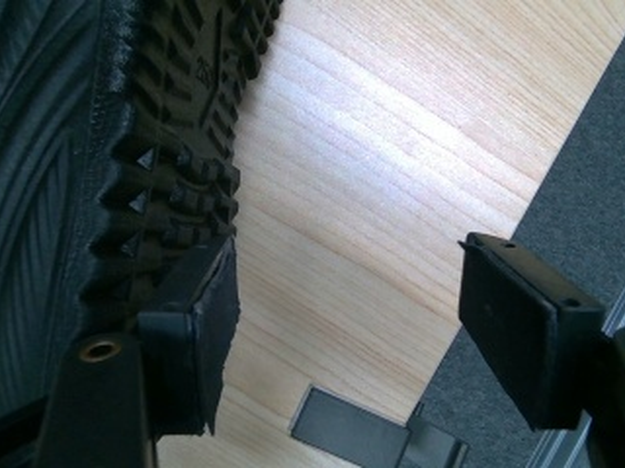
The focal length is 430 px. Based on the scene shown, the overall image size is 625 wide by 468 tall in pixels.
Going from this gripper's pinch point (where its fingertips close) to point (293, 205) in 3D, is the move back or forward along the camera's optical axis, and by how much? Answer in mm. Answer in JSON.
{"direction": "forward", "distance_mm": 64}

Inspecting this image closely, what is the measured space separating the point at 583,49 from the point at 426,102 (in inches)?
3.27

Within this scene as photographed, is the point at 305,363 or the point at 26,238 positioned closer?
the point at 26,238

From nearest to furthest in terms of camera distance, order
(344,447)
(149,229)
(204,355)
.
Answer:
(204,355) < (149,229) < (344,447)

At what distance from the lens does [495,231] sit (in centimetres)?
18.5

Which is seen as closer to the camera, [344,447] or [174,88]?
[174,88]

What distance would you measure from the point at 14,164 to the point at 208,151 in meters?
0.05

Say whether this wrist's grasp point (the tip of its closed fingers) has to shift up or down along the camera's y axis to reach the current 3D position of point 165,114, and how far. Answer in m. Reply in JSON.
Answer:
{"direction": "up", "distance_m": 0.035}

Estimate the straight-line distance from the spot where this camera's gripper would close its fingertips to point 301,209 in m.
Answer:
0.07

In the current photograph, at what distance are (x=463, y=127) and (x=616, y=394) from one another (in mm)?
145

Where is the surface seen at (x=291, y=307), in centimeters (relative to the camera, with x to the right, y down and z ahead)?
(-0.8, 3.0, 17.2)

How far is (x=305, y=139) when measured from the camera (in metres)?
0.18

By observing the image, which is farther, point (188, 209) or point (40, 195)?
point (188, 209)

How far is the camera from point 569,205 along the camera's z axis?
916mm

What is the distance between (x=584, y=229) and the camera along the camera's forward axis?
36.04 inches

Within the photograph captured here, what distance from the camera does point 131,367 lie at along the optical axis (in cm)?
6.1

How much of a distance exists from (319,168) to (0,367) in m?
0.13

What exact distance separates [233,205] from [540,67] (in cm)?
15.5

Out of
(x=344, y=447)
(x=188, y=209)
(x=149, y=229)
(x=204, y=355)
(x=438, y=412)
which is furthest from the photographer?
(x=438, y=412)

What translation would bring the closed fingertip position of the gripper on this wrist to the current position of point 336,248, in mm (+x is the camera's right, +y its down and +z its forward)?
(0, 0, 64)

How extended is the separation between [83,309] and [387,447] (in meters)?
0.14

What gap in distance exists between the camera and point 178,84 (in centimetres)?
10.4

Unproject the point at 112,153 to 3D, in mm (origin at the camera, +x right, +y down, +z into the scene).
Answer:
(-40, -16, 84)

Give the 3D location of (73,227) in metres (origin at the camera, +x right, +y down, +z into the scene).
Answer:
(-0.046, -0.001, 0.082)

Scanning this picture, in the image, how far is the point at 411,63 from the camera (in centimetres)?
18.7

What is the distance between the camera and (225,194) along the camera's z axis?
0.15 meters

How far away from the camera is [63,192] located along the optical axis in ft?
0.27
